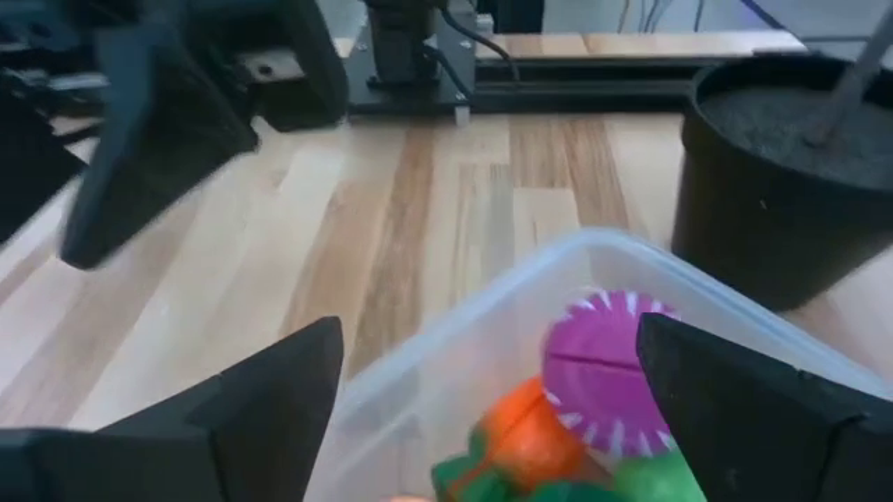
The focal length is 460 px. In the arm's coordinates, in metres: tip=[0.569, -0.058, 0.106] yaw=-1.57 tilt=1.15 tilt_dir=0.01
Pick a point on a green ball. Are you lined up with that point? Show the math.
Green ball: pixel (652, 480)
Going straight down, the gripper lands at: (477, 453)
Offset right in the picture ≈ 0.054 m
Offset up in the picture ≈ -0.013 m
Picture right, in the arm's axes = (cos(yaw), sin(yaw)) = (cos(-1.57), sin(-1.57)) = (0.001, -1.000)
Picture up, in the arm's axes = (-sin(yaw), cos(yaw)) = (1.000, 0.001)
Move = offset right * picture right + offset up * picture up = 0.054 * (0.001, -1.000) + (-0.013) * (1.000, 0.001) = (-0.013, -0.054) m
New position = tip + move = (0.569, -0.058) + (-0.013, -0.054) = (0.556, -0.112) m
Length of the move = sqrt((-0.013)^2 + (-0.054)^2) = 0.056 m
Lined up (within 0.02 m)? 0.056 >= 0.02, so no
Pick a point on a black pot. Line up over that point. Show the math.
Black pot: pixel (779, 229)
Going straight down, the gripper lands at: (477, 453)
Offset right in the picture ≈ 0.134 m
Offset up in the picture ≈ 0.084 m
Picture right, in the arm's axes = (cos(yaw), sin(yaw)) = (cos(-1.57), sin(-1.57)) = (0.001, -1.000)
Picture up, in the arm's axes = (-sin(yaw), cos(yaw)) = (1.000, 0.001)
Move = offset right * picture right + offset up * picture up = 0.134 * (0.001, -1.000) + 0.084 * (1.000, 0.001) = (0.084, -0.134) m
New position = tip + move = (0.569, -0.058) + (0.084, -0.134) = (0.653, -0.192) m
Length of the move = sqrt(0.084^2 + (-0.134)^2) = 0.158 m
Lined up already (within 0.02 m)? 0.158 >= 0.02, so no
